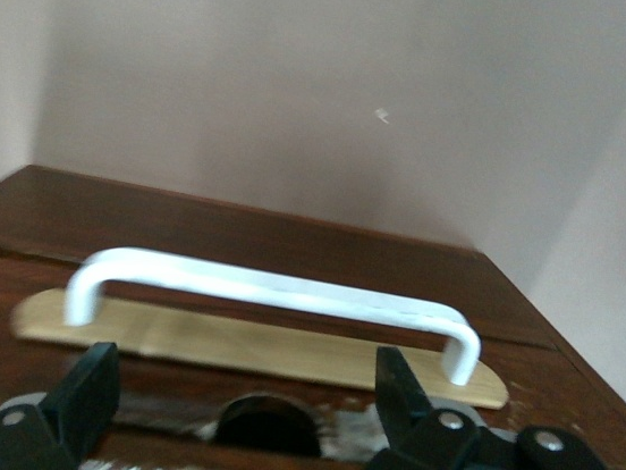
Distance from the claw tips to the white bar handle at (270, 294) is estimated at 3.2 cm.
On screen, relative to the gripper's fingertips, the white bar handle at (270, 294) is higher.
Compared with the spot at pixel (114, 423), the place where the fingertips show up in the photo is higher.
